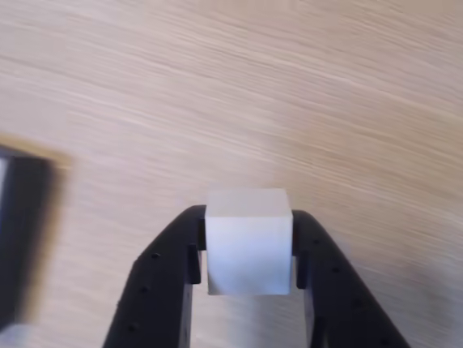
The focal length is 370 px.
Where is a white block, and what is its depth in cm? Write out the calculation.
Location: (248, 222)
Edges: (206, 241), (291, 241)
Size in pixels = 291 - 206 = 85 px
Actual size ~ 2.7 cm
Depth = focal length * actual size / size in pixels = 370 * 2.7 / 85 = 11.8 cm
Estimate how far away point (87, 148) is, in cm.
17.9
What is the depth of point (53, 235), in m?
0.177
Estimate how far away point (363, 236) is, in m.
0.182
